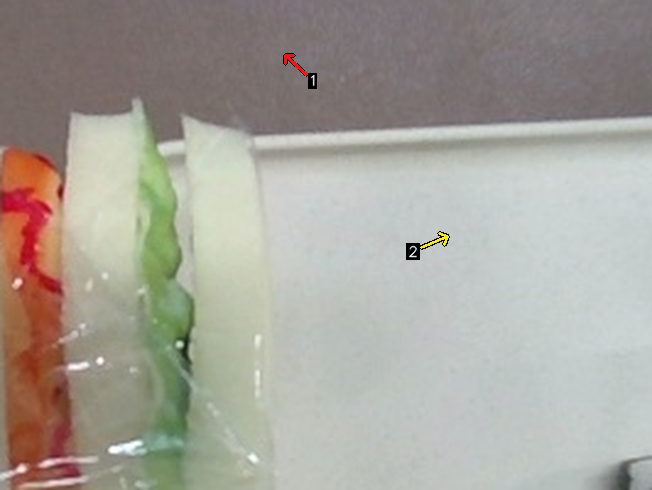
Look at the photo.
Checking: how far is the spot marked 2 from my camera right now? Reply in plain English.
Estimated at 25.0 centimetres.
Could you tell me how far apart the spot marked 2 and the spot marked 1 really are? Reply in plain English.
About 6.1 centimetres, straight-line.
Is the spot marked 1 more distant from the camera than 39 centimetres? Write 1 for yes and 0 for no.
0
